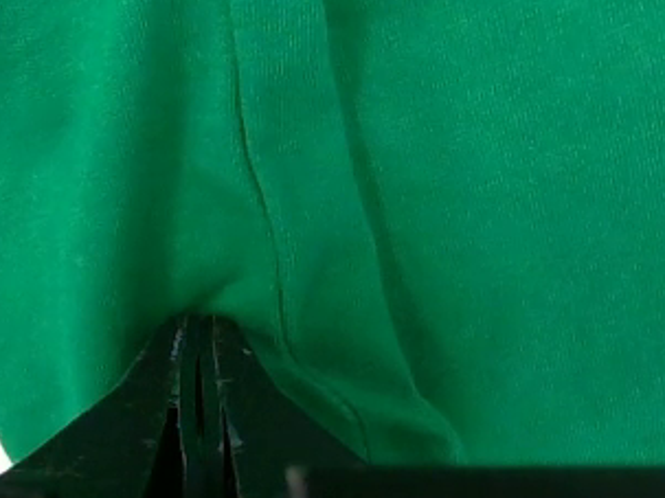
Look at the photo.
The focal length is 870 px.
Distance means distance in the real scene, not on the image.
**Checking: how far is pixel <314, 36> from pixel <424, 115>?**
22 millimetres

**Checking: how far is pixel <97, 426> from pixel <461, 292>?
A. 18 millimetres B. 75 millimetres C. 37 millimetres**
B

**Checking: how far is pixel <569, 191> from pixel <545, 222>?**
6 millimetres

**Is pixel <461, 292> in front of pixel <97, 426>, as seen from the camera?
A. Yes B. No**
B

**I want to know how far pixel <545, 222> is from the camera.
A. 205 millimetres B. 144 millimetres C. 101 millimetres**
B

